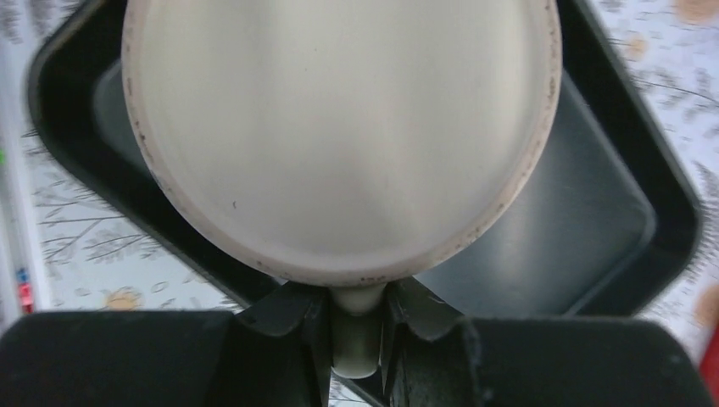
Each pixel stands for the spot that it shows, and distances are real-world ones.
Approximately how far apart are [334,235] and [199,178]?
0.031 meters

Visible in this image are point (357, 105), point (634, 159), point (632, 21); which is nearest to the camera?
point (357, 105)

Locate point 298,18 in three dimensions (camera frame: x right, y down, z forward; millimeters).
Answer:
(-13, -38, 73)

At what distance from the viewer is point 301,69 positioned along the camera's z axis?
0.074m

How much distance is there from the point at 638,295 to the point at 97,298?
34.6 centimetres

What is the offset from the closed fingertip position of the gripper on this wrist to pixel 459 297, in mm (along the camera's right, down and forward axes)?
(68, 42, 96)

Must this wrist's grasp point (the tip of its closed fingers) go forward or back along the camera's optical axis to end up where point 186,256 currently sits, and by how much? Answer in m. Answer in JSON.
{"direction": "forward", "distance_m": 0.033}

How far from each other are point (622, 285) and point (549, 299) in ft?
0.184

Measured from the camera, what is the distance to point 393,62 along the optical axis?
0.245 ft

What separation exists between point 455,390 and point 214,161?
0.209ft

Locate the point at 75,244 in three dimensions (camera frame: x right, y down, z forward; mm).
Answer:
(-152, 20, 192)

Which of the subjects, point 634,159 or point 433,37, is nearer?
point 433,37

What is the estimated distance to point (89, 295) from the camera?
20.0 centimetres

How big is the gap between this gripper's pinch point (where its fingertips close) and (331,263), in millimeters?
70

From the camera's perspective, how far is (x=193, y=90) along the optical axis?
0.250 feet

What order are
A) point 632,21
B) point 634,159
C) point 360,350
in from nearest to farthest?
1. point 360,350
2. point 632,21
3. point 634,159

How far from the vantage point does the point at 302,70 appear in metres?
0.074

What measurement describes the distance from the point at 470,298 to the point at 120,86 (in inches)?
9.38

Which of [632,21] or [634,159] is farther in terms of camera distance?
[634,159]

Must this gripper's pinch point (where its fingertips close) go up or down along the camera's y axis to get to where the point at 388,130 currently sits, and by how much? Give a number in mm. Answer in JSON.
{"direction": "up", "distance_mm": 35}

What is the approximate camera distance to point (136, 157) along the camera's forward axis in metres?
0.185

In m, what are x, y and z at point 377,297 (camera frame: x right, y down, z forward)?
(0.004, 0.024, 0.097)

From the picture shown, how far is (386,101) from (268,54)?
26mm

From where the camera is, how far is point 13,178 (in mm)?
180

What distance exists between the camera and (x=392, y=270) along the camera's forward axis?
81 millimetres

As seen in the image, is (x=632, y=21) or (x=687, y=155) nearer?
(x=632, y=21)

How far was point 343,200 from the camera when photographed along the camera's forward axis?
7.8cm
